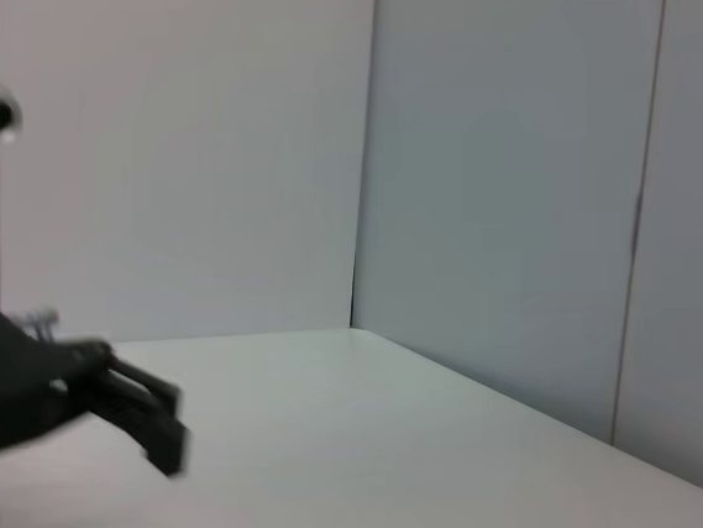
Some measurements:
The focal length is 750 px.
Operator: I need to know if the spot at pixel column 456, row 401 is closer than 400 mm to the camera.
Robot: nope
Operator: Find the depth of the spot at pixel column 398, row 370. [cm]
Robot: around 78.0 cm
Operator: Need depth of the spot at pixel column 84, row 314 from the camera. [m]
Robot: around 0.783 m
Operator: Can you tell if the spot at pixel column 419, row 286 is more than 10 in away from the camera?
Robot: yep
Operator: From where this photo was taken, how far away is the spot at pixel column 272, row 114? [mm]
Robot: around 840 mm
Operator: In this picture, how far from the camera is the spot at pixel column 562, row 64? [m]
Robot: around 0.656 m
